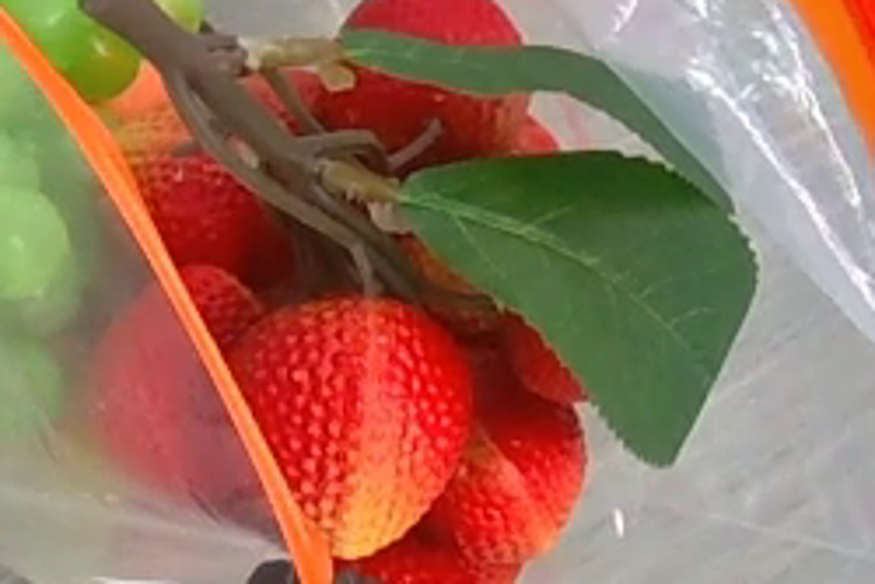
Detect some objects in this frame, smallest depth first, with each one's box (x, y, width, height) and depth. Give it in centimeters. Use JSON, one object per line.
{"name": "red artificial lychee", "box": [231, 294, 241, 266], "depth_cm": 18.5}
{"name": "red artificial lychee", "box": [402, 238, 102, 105], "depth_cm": 20.4}
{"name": "red artificial lychee", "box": [133, 147, 157, 136], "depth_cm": 20.5}
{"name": "red artificial lychee", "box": [500, 315, 84, 91], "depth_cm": 20.7}
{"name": "red artificial lychee", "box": [469, 311, 53, 98], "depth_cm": 21.0}
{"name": "red artificial lychee", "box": [427, 388, 161, 179], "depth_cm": 21.2}

